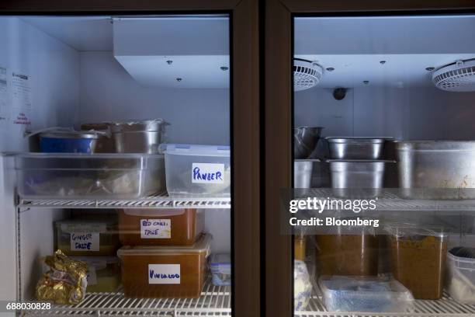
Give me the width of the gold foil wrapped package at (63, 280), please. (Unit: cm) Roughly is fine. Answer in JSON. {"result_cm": 12}
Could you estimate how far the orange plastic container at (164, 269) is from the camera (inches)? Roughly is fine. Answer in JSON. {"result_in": 43}
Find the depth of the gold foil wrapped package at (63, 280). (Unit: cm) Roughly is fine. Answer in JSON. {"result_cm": 104}
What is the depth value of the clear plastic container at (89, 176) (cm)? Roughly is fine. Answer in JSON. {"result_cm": 102}
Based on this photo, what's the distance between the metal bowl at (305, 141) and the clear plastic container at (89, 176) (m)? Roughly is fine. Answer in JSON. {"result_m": 0.50}
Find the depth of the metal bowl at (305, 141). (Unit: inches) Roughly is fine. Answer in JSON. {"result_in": 42}
